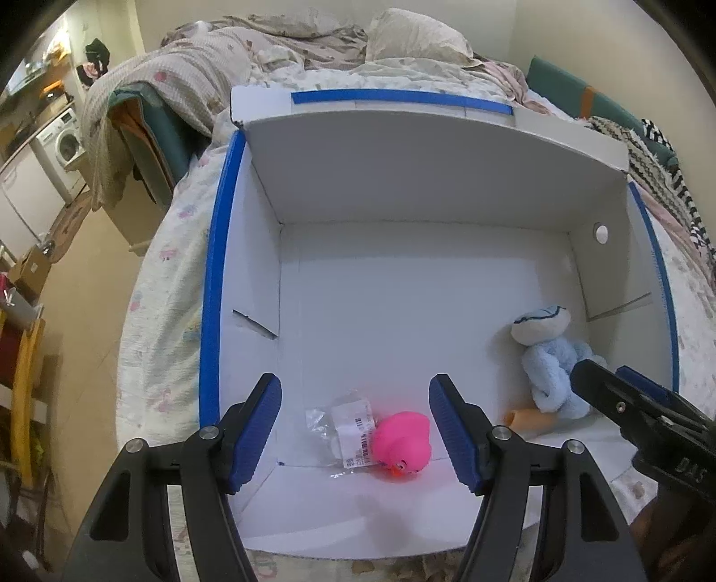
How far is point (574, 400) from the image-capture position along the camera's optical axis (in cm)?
17.2

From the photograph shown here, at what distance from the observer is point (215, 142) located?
1.203 feet

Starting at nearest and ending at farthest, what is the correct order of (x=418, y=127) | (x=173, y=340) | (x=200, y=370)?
(x=200, y=370)
(x=418, y=127)
(x=173, y=340)

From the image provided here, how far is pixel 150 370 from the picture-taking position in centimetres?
21.5

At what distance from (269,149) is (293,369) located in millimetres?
165

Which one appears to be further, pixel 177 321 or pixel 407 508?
pixel 177 321

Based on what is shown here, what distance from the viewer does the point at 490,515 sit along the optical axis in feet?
0.143

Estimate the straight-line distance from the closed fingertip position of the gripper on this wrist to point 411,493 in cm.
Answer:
9.1

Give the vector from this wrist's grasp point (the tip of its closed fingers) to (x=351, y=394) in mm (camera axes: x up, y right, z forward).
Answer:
(-36, -2, 77)

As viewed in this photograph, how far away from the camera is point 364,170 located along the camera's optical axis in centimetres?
18.2

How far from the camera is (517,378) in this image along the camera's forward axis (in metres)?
0.210

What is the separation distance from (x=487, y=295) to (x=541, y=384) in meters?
0.094

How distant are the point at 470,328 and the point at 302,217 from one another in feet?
0.583

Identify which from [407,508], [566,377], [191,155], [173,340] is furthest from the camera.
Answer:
[191,155]

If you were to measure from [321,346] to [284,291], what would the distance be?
0.187 ft

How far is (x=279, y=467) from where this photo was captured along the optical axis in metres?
0.188

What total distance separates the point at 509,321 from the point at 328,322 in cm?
16.2

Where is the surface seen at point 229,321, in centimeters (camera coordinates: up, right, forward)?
(-0.8, -6.1, 12.3)

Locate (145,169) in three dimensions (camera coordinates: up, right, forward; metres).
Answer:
(0.233, -0.363, 0.332)

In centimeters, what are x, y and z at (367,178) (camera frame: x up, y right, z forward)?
(9.4, 0.9, 19.1)

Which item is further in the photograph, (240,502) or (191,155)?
(191,155)

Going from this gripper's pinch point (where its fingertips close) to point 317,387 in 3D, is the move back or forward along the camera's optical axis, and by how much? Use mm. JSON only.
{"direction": "forward", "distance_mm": 79}

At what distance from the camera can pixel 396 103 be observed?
305mm

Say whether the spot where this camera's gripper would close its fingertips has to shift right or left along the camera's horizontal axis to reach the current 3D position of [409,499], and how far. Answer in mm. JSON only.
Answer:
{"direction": "right", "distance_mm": 33}

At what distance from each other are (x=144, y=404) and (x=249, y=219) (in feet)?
0.705

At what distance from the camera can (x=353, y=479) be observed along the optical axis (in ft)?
0.554

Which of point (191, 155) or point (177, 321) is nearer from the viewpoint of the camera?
point (177, 321)
